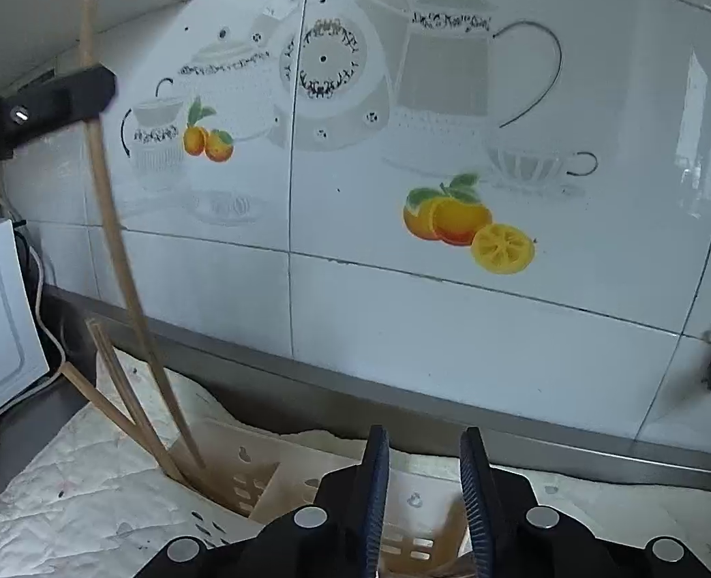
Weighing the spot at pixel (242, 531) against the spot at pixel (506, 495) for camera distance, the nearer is the spot at pixel (506, 495).
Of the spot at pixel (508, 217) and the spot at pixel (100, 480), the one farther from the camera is the spot at pixel (100, 480).
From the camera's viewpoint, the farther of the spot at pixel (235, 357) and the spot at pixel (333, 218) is the spot at pixel (235, 357).
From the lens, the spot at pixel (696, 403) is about 258 millimetres away.
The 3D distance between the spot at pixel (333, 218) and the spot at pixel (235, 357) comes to 179 millimetres.
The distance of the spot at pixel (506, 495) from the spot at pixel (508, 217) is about 234 millimetres.
